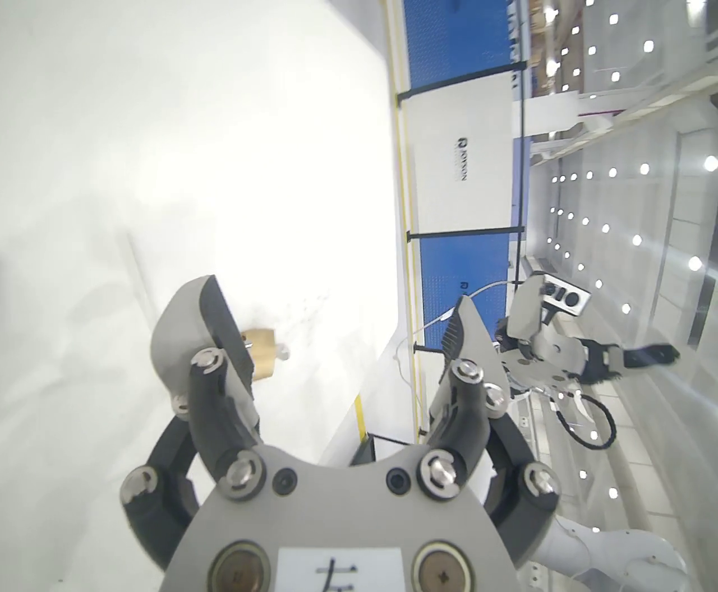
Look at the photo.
Can you estimate how far the point at (592, 74) is from the point at (250, 100)? Use m. Leave out the unit.
7.54

How far are the point at (597, 505) and the point at (72, 471) from each other? Use m. Leave out the unit.
7.26

between the point at (72, 471) and the point at (592, 74) which is further from camera
point at (592, 74)

how much behind the point at (250, 100) is the point at (416, 85)
Use m. Leave out the unit.
2.41

In this picture, how far from the camera is the point at (542, 242)? Use m. Leave out the unit.
6.34

